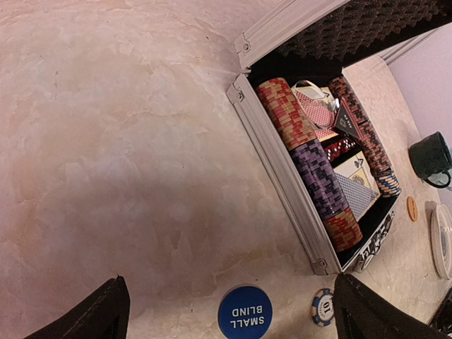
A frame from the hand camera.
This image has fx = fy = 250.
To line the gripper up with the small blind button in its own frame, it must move 8.8 cm down.
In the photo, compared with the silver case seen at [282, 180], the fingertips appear lower.
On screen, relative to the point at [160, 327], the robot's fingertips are higher.
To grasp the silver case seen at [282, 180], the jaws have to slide right.
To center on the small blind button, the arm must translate right.
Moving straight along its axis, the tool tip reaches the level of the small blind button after 4.5 cm.
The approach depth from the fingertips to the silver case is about 13.1 cm.
